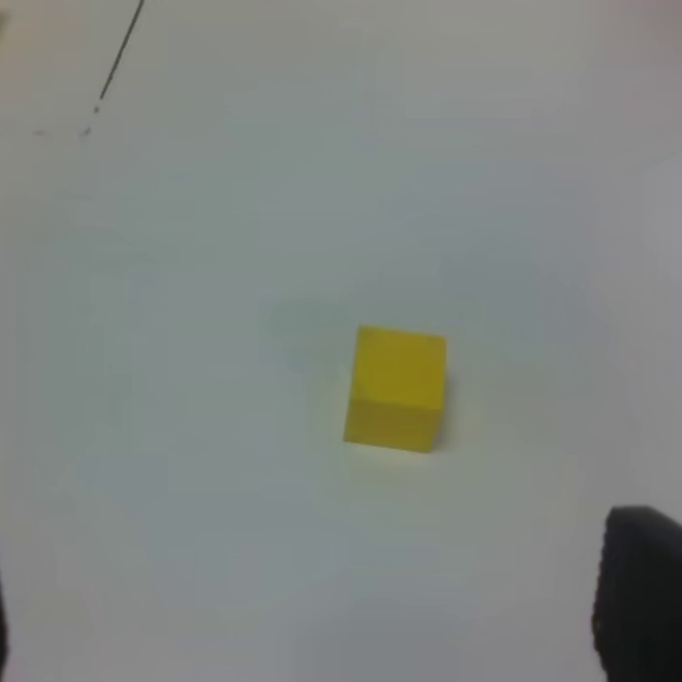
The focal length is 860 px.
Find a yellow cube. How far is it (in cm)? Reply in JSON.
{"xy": [398, 387], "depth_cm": 38.0}
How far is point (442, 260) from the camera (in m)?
0.475
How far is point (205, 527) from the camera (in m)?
0.373
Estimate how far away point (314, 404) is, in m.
0.414
